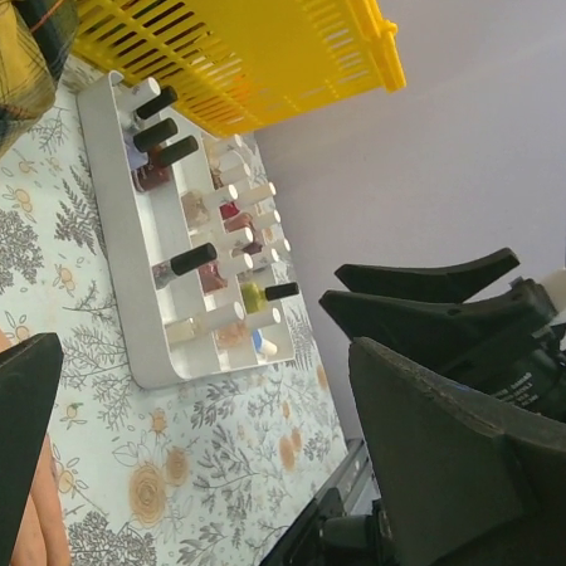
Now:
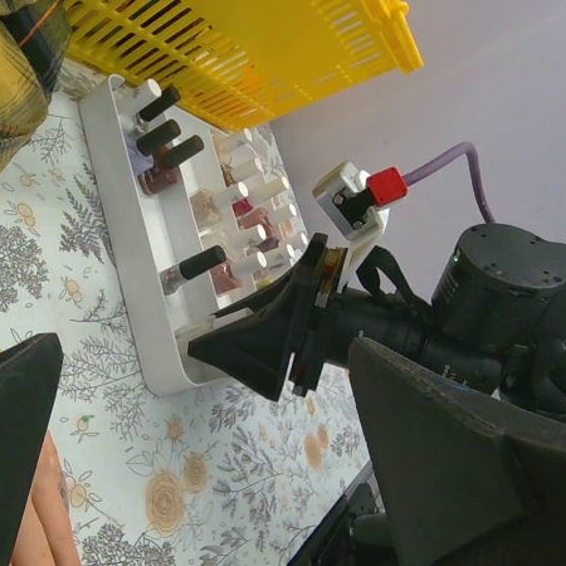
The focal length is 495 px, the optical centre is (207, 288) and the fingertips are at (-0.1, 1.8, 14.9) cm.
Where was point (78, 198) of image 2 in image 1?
[74, 188]
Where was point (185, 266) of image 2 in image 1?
[176, 261]
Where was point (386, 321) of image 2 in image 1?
[374, 325]
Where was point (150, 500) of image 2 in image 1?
[134, 490]
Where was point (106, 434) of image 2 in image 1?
[93, 422]
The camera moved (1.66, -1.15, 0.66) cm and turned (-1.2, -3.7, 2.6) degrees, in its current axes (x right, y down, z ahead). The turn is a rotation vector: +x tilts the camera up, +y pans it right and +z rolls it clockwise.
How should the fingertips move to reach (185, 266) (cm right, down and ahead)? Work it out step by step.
In image 1: (176, 261)
Lens distortion: small
Without the rotation = (176, 261) rotated by (1.2, 3.7, -2.6) degrees = (207, 251)
Parallax in x = 207 - 185 = 22 px
Pixels from centre = 207 - 207 = 0 px
Depth = (focal length * move right - pixels from centre * move ahead) / parallax = (495 * 1.66 - 0 * 0.66) / 22 = (821.7 - 0) / 22 = 821.7 / 22 = 37.4 cm
Right of the camera = (x - centre x) * depth / focal length = (185 - 207) * 37.4 / 495 = -1.7 cm
Down from the camera = (y - centre y) * depth / focal length = (266 - 288) * 37.4 / 495 = -1.7 cm
Offset = (right, down, depth) - fingertips = (-1.7, -1.7, 37.4) - (-0.1, 1.8, 14.9) = (-1.6, -3.5, 22.5) cm
If I closed now, would that point be between the fingertips? no
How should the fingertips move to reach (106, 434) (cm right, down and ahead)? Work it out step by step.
In image 1: (93, 422)
Lens distortion: small
Without the rotation = (93, 422) rotated by (1.2, 3.7, -2.6) degrees = (133, 414)
Parallax in x = 133 - 106 = 27 px
Pixels from centre = 133 - 207 = -74 px
Depth = (focal length * move right - pixels from centre * move ahead) / parallax = (495 * 1.66 - (-74) * 0.66) / 27 = (821.7 - (-48.84)) / 27 = 870.54 / 27 = 32.2 cm
Right of the camera = (x - centre x) * depth / focal length = (106 - 207) * 32.2 / 495 = -6.6 cm
Down from the camera = (y - centre y) * depth / focal length = (434 - 288) * 32.2 / 495 = 9.5 cm
Offset = (right, down, depth) - fingertips = (-6.6, 9.5, 32.2) - (-0.1, 1.8, 14.9) = (-6.5, 7.7, 17.3) cm
If I closed now, would that point be between the fingertips? no
